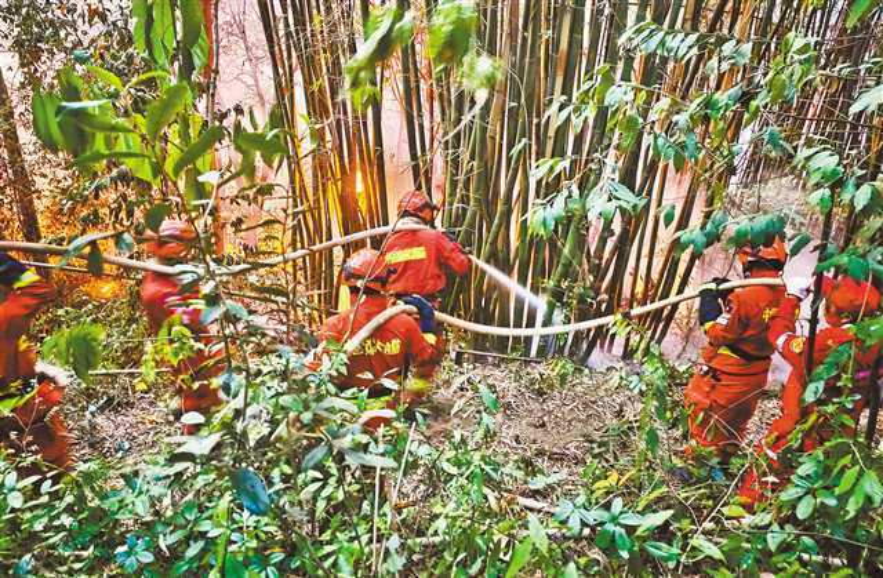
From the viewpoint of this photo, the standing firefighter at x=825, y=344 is 4.52m away.
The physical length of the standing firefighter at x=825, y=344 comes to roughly 1.44m.
